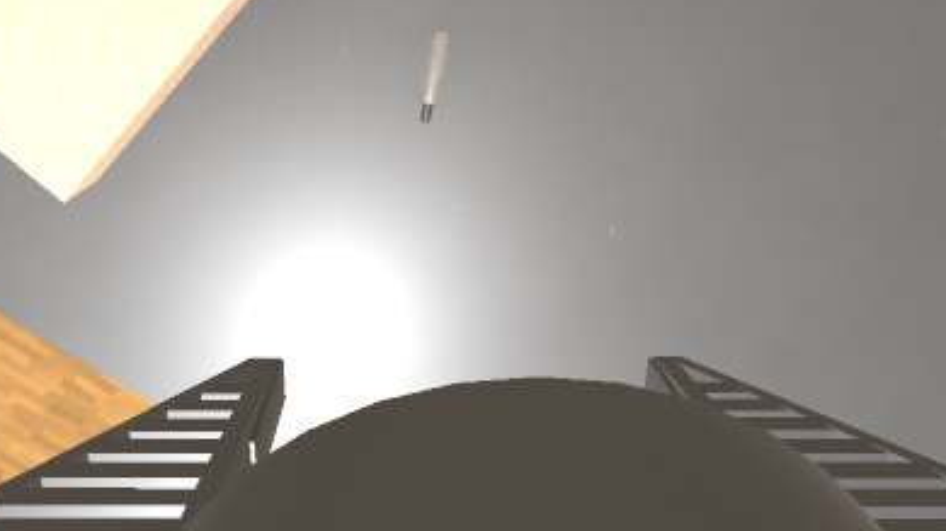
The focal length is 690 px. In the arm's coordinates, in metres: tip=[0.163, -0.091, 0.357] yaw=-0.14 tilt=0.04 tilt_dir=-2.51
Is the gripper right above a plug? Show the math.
Plug: pixel (435, 73)
Going straight down, the gripper lands at: (438, 100)
Error right in the image ≈ -0.002 m
Error up in the image ≈ 0.015 m
Image right, in the arm's axes = (cos(yaw), sin(yaw)) = (cos(-0.14), sin(-0.14)) = (0.990, -0.140)
Image up, in the arm's axes = (-sin(yaw), cos(yaw)) = (0.140, 0.990)
Move = error right × image right + error up × image up = -0.002 × (0.990, -0.140) + 0.015 × (0.140, 0.990) = (0.000, 0.015) m
Goal = tip + move = (0.163, -0.091) + (0.000, 0.015) = (0.163, -0.076) m
Length of the move = √(0.000² + 0.015²) = 0.015 m
Lined up (within 0.02 m)? 0.015 < 0.02, so yes
